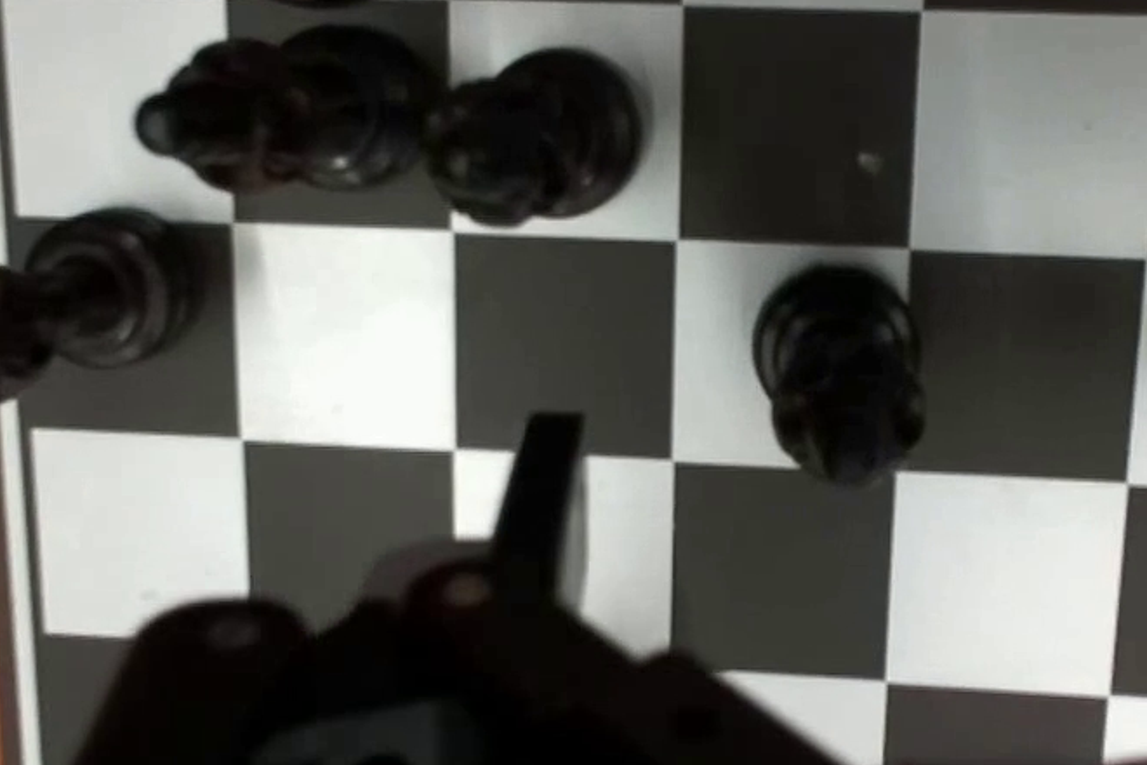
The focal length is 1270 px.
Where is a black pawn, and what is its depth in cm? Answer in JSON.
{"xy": [539, 127], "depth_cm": 16.9}
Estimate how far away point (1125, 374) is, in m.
0.22
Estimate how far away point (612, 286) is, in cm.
22.4
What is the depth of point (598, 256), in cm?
22.3
